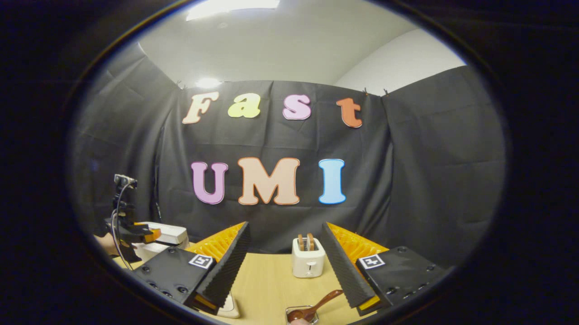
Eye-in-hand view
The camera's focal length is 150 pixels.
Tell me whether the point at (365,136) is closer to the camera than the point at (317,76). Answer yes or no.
yes

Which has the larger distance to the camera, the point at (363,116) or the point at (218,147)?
the point at (363,116)

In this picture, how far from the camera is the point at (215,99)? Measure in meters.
0.879 m

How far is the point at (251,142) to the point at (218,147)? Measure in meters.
0.211 m

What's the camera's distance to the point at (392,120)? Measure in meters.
0.929 m

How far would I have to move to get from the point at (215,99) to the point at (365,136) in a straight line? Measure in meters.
1.158 m

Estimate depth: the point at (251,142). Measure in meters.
0.863 m

